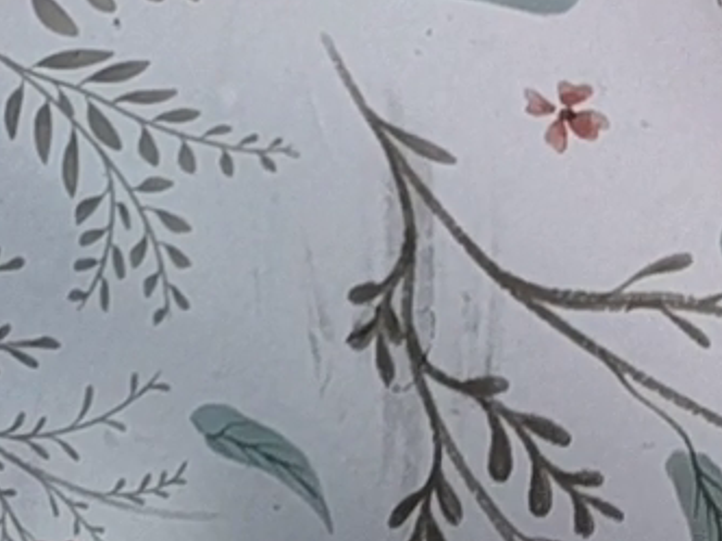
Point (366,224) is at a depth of 10.1 centimetres.
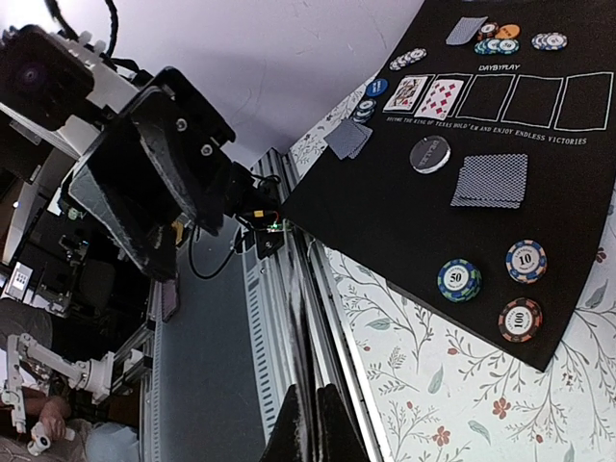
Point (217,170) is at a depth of 16.5 centimetres.
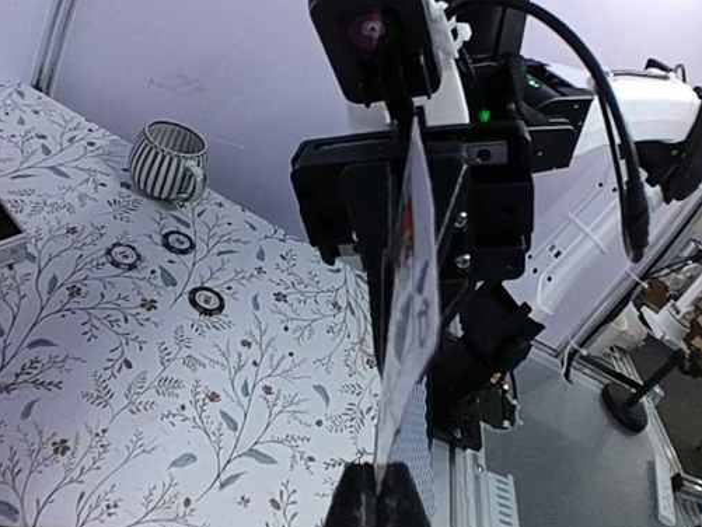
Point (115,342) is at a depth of 38.3 centimetres.
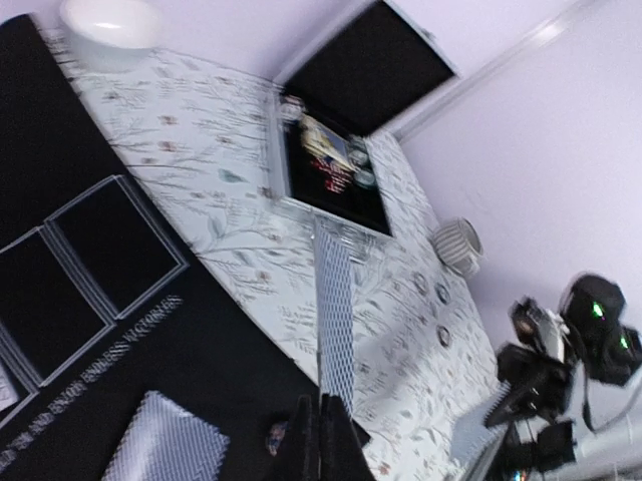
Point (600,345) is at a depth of 30.3 centimetres.
